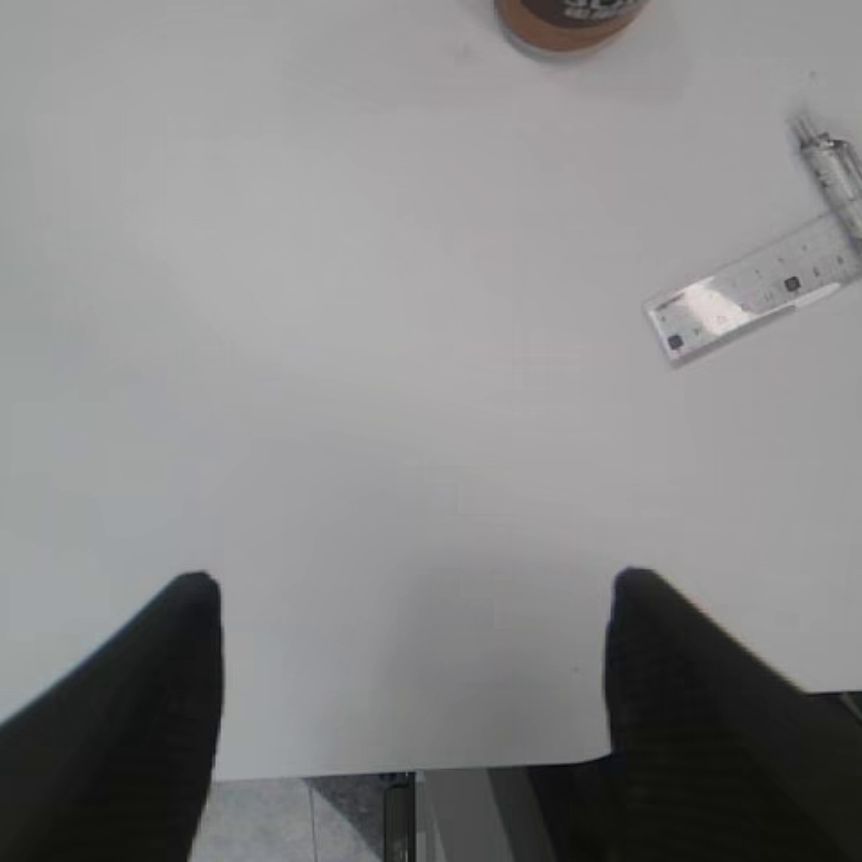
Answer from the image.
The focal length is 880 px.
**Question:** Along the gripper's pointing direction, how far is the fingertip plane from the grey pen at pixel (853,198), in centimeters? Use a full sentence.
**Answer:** Along the tool axis, the grey pen at pixel (853,198) sits beyond the tool tip by 25.3 cm.

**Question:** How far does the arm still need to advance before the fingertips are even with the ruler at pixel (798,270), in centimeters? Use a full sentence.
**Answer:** The fingertips would draw level with the ruler at pixel (798,270) after a forward move of 24.7 cm.

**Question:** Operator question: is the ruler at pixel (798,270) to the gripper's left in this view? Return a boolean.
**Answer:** false

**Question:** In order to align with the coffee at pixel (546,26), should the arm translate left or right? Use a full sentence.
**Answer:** Measured against the claw, the coffee at pixel (546,26) lies right.

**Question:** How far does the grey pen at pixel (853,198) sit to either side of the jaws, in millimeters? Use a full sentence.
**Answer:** Compared with the fingertips, the grey pen at pixel (853,198) sits off to the side by 174 mm right.

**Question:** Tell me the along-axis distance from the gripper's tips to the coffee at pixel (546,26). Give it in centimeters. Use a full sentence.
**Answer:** Along the gripper's pointing direction, the coffee at pixel (546,26) lies ahead of the fingertips by 24.1 cm.

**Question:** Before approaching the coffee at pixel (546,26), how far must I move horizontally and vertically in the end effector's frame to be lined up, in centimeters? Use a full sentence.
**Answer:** The alignment correction needed for the coffee at pixel (546,26) in gripper coordinates is 4.9 cm right and 8.4 cm up.

